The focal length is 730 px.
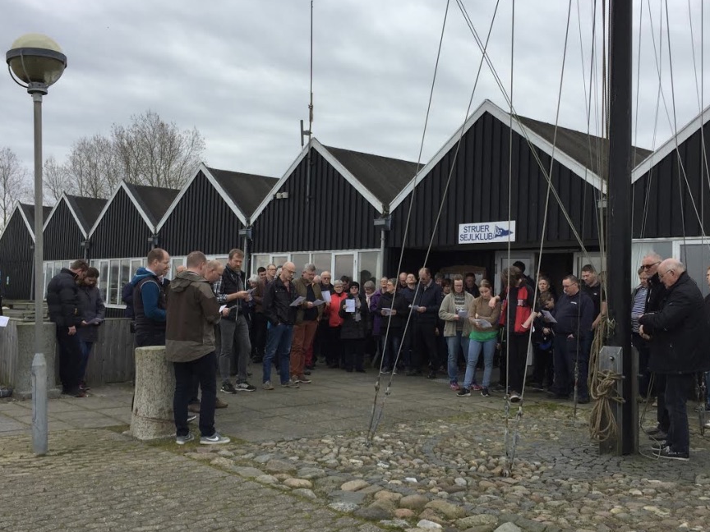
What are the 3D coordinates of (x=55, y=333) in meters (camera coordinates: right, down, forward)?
(-3.89, 0.88, 9.67)

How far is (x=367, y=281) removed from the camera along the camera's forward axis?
14.1 metres

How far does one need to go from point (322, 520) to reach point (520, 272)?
647 cm

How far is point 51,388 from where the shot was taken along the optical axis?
31.7ft

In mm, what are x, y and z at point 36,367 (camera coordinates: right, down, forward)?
(-2712, 865, 6355)

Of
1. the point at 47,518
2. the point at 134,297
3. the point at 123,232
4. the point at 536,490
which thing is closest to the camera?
the point at 47,518

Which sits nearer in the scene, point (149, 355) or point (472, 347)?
point (149, 355)

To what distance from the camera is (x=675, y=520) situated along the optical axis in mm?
4798

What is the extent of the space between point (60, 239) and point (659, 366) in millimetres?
25053

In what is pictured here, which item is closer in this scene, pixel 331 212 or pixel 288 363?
pixel 288 363

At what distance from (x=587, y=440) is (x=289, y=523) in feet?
12.6

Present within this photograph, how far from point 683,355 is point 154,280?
17.2ft

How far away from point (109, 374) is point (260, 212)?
784 centimetres

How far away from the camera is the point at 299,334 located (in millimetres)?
10861

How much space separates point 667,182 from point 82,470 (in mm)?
8514

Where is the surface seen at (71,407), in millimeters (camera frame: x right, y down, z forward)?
(-3361, 1684, 8849)

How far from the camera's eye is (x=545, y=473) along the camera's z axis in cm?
606

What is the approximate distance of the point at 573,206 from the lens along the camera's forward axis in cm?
1166

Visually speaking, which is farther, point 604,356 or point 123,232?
point 123,232

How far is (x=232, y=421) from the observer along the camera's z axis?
7.99 m

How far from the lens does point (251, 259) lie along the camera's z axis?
18316mm

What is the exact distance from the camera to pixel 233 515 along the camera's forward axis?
4.75m

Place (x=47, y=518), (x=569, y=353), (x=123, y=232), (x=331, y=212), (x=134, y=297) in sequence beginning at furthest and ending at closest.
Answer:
(x=123, y=232) > (x=331, y=212) > (x=569, y=353) > (x=134, y=297) > (x=47, y=518)
